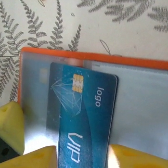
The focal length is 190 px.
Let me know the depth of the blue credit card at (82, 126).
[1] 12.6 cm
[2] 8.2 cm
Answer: 1
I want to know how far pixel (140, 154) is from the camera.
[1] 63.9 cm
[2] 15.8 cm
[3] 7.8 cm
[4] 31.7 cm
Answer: 3
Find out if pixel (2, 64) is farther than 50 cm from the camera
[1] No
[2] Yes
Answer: 1
